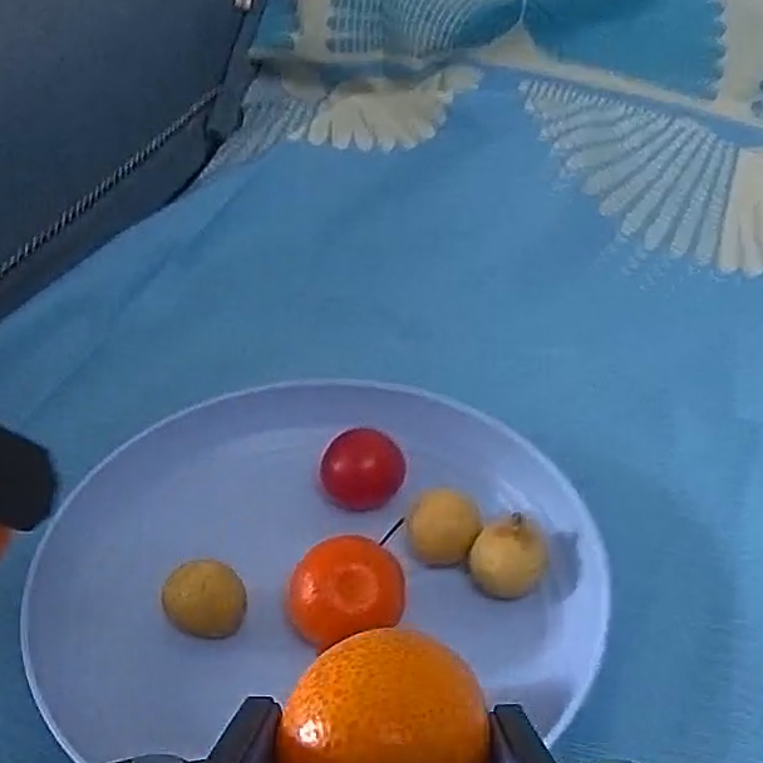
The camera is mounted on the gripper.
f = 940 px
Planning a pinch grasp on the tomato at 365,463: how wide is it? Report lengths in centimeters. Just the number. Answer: 3.0
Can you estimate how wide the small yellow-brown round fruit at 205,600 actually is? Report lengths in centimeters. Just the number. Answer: 2.9
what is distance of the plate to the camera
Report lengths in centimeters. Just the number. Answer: 35.3
